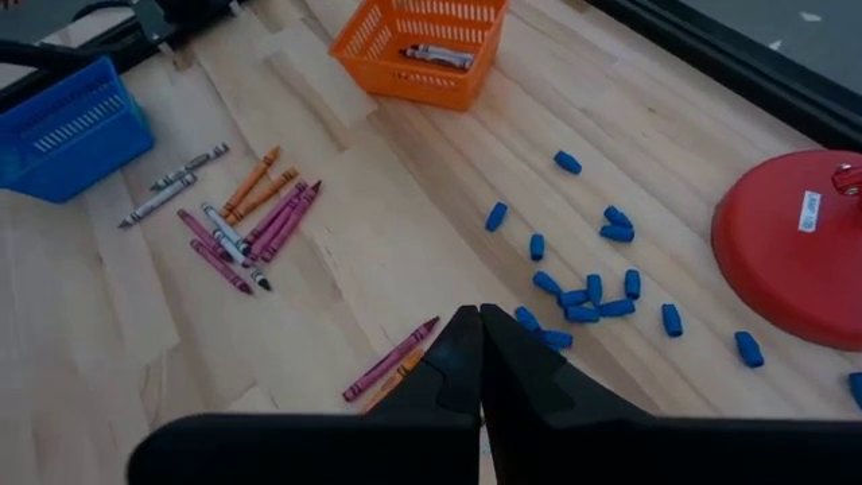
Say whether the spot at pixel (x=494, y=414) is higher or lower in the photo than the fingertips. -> In the photo, the spot at pixel (x=494, y=414) appears lower than the fingertips.
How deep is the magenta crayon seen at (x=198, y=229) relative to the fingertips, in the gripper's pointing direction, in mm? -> I'd say 307mm.
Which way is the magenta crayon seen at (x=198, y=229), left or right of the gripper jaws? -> Pretty sure it's left.
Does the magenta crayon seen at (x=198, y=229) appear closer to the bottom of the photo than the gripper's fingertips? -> No.
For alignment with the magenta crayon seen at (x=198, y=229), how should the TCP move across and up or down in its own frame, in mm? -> Shift 241mm to the left and 80mm down.
